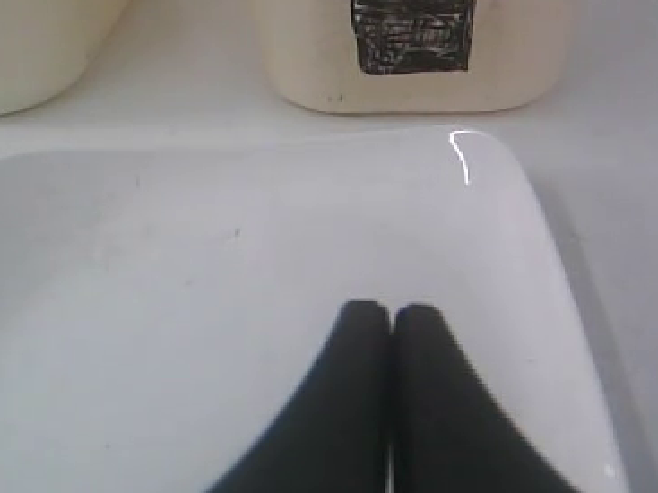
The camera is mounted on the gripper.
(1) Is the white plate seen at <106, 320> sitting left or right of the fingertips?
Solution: left
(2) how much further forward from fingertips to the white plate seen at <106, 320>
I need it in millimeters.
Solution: 196
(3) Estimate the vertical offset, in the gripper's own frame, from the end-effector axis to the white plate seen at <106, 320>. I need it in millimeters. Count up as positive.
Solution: -119
